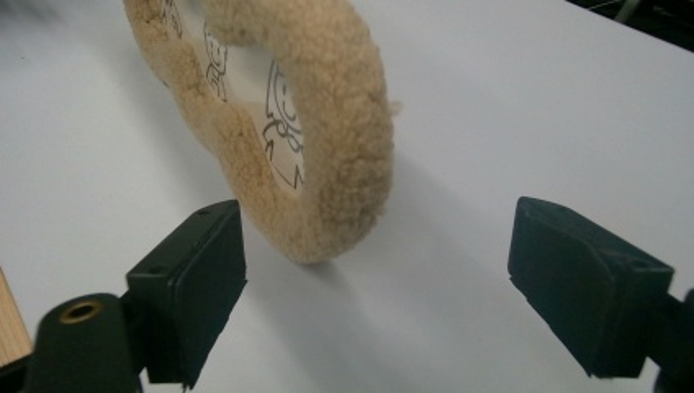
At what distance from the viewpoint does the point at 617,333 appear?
0.209 feet

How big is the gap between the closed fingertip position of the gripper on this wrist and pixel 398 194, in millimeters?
124

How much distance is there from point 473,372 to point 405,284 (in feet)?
0.178

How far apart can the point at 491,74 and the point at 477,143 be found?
8.6 centimetres

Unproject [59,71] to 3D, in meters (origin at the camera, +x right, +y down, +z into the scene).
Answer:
(-0.235, -0.102, 0.290)

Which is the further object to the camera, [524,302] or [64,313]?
[524,302]

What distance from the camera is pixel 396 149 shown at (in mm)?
255

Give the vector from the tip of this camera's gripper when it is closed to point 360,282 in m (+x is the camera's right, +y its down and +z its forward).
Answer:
(-0.001, 0.042, 0.086)

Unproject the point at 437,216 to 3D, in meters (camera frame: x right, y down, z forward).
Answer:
(0.058, 0.013, 0.224)

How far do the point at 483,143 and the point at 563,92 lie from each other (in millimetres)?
99

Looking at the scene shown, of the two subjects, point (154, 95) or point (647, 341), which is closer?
point (647, 341)

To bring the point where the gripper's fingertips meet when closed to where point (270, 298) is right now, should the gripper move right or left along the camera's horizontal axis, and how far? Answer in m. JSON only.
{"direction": "left", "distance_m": 0.050}

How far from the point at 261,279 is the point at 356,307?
5.5 cm

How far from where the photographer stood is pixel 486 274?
20.4cm

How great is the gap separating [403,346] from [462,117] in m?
0.177

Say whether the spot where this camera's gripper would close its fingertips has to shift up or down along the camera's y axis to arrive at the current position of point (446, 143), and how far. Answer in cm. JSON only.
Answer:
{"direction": "up", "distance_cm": 4.5}

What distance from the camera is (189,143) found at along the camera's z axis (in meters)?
0.251

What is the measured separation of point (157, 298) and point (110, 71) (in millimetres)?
306

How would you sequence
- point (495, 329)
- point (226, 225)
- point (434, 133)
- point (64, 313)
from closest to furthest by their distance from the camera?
point (64, 313)
point (226, 225)
point (495, 329)
point (434, 133)

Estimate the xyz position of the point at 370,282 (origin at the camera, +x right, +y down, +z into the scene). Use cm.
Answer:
(1.4, 4.8, 19.9)

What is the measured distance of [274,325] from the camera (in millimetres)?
184

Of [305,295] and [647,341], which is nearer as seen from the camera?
[647,341]

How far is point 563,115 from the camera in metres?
0.278

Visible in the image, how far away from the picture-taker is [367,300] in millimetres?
193

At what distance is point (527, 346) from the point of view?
18.2 centimetres

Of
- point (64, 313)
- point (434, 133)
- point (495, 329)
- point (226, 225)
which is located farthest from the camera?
point (434, 133)

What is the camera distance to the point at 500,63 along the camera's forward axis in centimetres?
31.4
